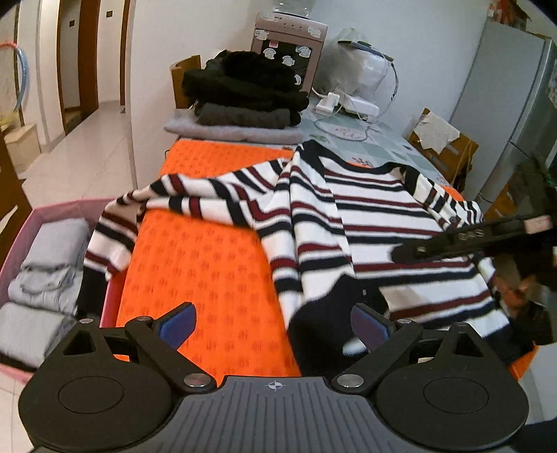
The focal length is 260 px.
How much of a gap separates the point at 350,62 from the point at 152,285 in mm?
1009

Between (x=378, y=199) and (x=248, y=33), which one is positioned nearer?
(x=378, y=199)

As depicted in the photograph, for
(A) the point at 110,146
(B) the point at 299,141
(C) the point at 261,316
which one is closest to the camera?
(C) the point at 261,316

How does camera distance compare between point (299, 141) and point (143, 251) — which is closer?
point (143, 251)

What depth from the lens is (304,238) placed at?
33.7 centimetres

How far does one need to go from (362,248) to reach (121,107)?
131.98 inches

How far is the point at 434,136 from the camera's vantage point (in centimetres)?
116.0

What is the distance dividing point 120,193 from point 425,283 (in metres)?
1.663

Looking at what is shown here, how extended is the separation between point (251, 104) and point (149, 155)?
102.4 cm

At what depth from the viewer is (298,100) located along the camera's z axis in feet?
1.775

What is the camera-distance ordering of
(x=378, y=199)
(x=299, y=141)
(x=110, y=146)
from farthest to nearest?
(x=110, y=146) > (x=299, y=141) > (x=378, y=199)

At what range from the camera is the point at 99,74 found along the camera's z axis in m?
2.182

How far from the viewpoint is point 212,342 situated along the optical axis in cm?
24.0

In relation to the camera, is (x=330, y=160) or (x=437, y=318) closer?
(x=437, y=318)

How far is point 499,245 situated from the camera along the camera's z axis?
16.3 centimetres

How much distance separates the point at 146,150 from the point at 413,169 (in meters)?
1.301

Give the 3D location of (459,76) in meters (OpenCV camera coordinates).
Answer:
(1.138, -1.029, 1.061)

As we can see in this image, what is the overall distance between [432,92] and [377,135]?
2.751 ft

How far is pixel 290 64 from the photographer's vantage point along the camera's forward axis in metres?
0.848

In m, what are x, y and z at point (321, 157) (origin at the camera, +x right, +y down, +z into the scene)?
(0.096, -0.181, 0.524)

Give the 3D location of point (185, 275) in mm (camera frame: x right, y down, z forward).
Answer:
(-103, 37, 288)

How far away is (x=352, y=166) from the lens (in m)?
0.561

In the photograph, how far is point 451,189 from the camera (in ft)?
2.153
